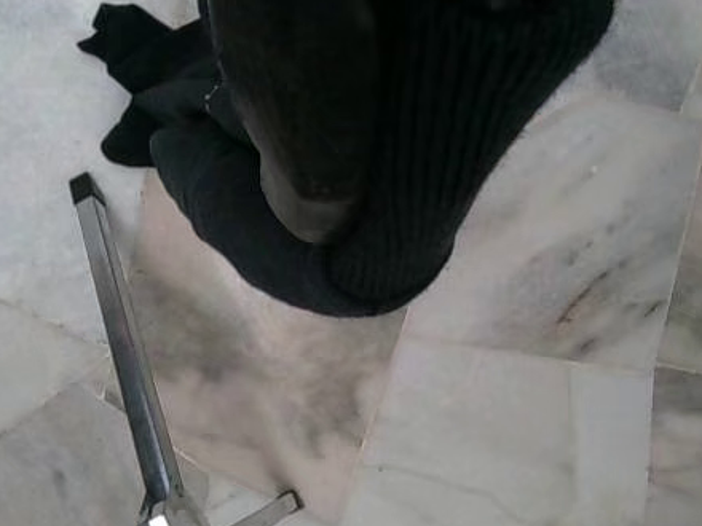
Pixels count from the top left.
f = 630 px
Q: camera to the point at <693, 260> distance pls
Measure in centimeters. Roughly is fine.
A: Maybe 74 cm.
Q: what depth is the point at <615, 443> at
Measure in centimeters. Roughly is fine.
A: It's about 80 cm away.
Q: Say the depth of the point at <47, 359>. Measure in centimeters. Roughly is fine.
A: I'd estimate 63 cm.
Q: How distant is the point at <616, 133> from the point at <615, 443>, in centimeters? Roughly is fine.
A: The distance is about 39 cm.
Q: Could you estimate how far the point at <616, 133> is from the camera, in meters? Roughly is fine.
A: Estimated at 0.68 m.
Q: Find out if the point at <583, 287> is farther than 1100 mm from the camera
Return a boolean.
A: False
